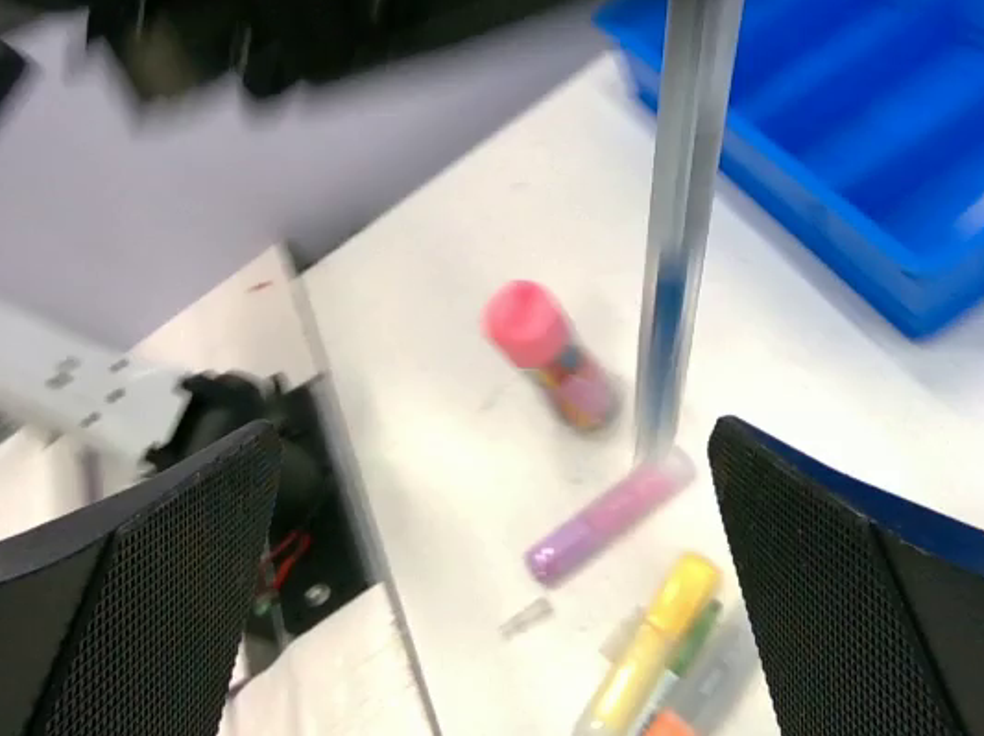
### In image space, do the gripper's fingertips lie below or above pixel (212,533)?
Above.

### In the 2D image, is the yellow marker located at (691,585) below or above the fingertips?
Below.

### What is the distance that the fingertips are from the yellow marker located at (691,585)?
29.1cm.

